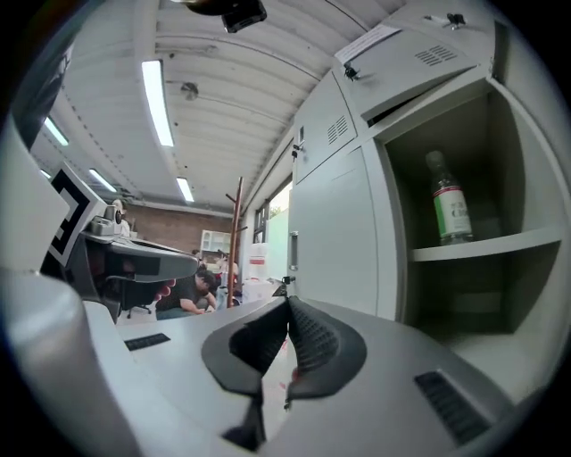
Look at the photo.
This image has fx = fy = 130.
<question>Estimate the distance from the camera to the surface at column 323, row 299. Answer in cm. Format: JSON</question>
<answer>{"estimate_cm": 27}</answer>
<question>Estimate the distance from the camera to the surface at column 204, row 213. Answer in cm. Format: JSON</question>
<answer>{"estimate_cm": 394}</answer>
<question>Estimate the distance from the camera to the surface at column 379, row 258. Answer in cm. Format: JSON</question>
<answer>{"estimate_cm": 18}</answer>
